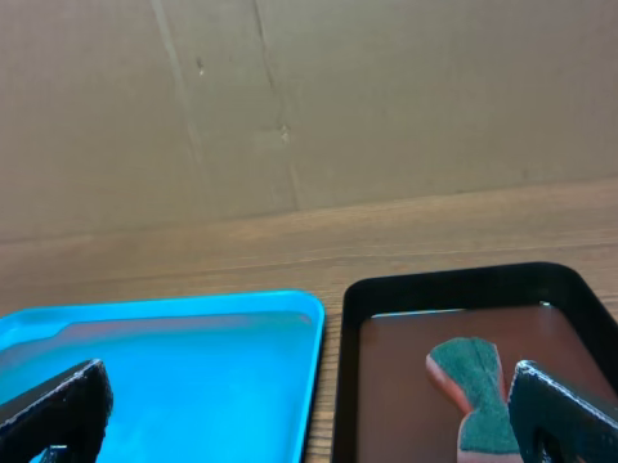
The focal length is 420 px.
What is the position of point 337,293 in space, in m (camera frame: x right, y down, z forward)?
(0.030, 0.065, 0.437)

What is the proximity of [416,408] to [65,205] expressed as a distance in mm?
695

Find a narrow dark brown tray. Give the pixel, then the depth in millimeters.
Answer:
(401, 347), 343 millimeters

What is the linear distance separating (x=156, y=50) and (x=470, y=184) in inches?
18.97

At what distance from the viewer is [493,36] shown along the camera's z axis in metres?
0.504

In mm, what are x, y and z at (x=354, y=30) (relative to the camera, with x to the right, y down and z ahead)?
(58, -256, 528)

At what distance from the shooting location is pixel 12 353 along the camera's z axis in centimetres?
45.0

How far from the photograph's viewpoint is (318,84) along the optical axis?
566mm

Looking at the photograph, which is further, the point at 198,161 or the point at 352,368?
the point at 198,161

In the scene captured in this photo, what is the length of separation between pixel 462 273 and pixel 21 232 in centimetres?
79.8

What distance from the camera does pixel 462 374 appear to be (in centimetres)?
28.0

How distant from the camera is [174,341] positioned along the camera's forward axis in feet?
1.362

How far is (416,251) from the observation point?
0.480 m

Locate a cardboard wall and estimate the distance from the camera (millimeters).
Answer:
(312, 104), 580 millimeters

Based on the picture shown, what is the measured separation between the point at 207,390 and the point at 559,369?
26.9 cm

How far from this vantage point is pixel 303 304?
1.363 ft

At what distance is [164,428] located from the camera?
318 mm

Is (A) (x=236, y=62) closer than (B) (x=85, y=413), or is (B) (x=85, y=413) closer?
(B) (x=85, y=413)

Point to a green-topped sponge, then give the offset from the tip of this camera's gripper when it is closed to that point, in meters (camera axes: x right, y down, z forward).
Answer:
(475, 383), offset (0.109, 0.065, 0.176)

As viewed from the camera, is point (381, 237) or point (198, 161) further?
point (198, 161)
